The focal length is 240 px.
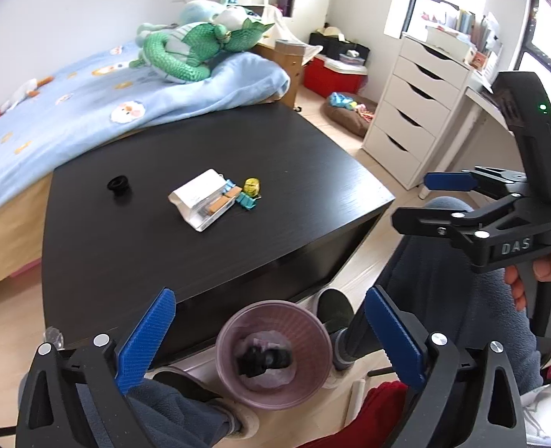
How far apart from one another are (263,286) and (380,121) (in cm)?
101.2

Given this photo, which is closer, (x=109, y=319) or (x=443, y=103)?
(x=109, y=319)

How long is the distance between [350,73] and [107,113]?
154.4cm

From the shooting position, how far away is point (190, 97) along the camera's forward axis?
1.499ft

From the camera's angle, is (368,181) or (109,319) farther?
(368,181)

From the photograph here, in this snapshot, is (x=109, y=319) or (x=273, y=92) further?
(x=273, y=92)

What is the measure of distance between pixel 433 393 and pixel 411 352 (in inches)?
0.89

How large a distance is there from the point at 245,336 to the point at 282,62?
0.696 meters

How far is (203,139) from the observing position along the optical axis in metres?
0.425

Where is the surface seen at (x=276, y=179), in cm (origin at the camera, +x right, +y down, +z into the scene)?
(0.2, -7.1, 37.5)

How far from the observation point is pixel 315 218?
0.335 m

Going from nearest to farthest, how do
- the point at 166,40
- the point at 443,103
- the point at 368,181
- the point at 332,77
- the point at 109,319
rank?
the point at 109,319, the point at 368,181, the point at 166,40, the point at 443,103, the point at 332,77

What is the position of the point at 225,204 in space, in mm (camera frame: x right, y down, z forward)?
(-67, -25, 307)

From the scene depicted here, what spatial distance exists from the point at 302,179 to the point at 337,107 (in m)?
1.162

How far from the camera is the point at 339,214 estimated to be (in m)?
0.346

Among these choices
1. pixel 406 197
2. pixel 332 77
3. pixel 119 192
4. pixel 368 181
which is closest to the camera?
pixel 119 192

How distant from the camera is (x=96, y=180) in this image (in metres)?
0.328

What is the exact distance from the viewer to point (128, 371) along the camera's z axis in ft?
0.197

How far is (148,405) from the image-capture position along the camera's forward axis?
0.151 m

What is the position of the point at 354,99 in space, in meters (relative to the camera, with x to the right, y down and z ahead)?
(0.549, -0.858, 1.409)

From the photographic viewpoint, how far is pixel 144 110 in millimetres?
420

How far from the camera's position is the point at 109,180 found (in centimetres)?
33.2

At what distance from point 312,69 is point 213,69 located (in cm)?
124.7
